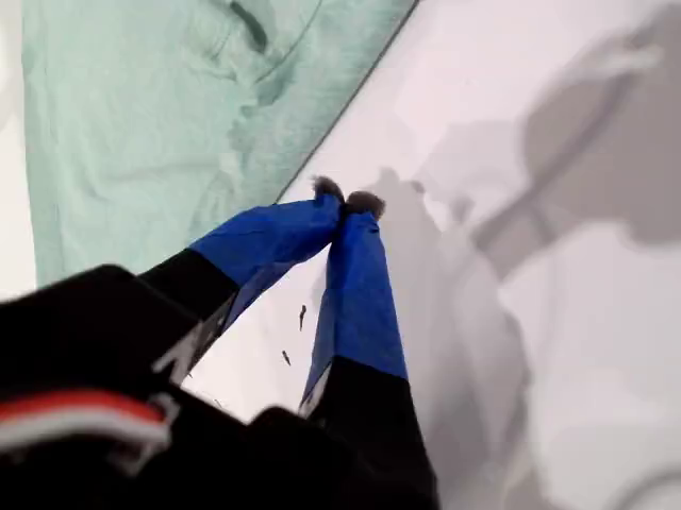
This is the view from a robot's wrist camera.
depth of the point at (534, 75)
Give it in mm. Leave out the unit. 185
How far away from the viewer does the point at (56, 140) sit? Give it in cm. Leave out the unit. 33.2
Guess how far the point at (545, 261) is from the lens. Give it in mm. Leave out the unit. 183
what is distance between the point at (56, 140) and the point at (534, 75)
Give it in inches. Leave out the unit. 11.3
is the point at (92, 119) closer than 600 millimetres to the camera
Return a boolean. true
